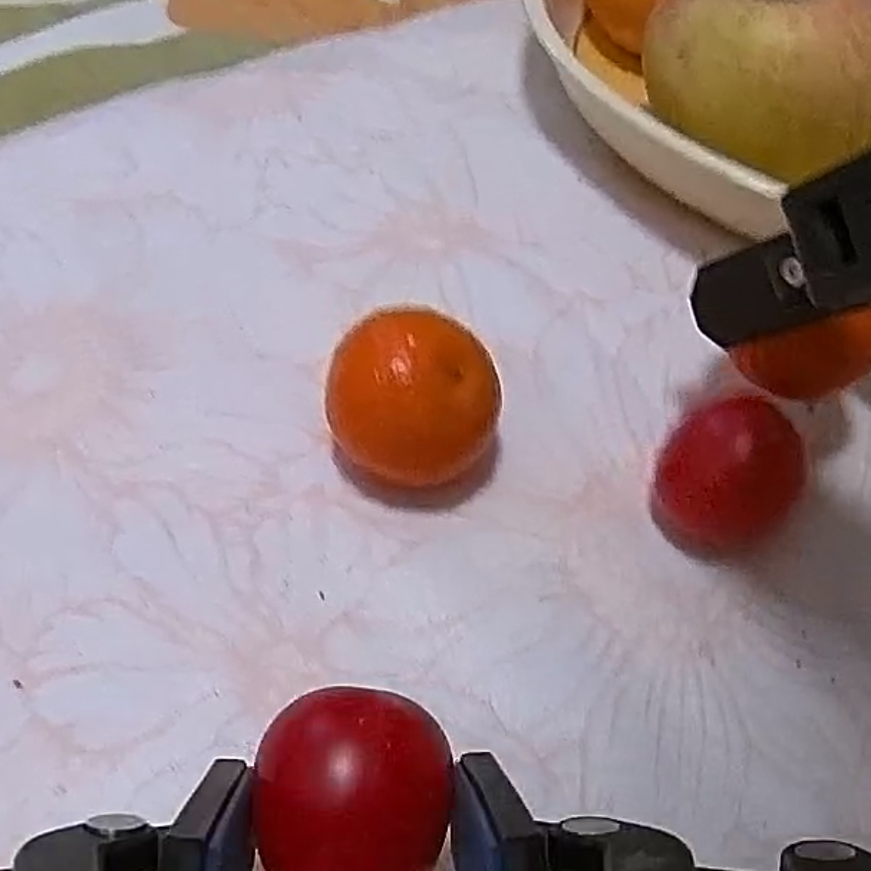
Which is more compact in actual size, the tangerine seen at (412, 379) or the large apple seen at (771, 60)?
=> the tangerine
Left or right: which way does the large apple seen at (771, 60) travel to reach the red fruit seen at (356, 774) in this shot?
=> left
depth check: moving the red fruit seen at (356, 774) to the tangerine seen at (412, 379), does it go closer to the camera or farther from it?
=> farther
Image-space vertical direction needed to move the tangerine seen at (412, 379) onto the large apple seen at (771, 60): up or down?
=> up
Which direction, right or left, would a robot push the large apple seen at (771, 60) to get it to the tangerine seen at (412, 379)?
=> left
Looking at the large apple seen at (771, 60), would the red fruit seen at (356, 774) have to come closer to the camera or go farther from it to end up there?
=> farther
Relative to the red fruit seen at (356, 774), is the tangerine seen at (412, 379) up or down in the image?
=> up
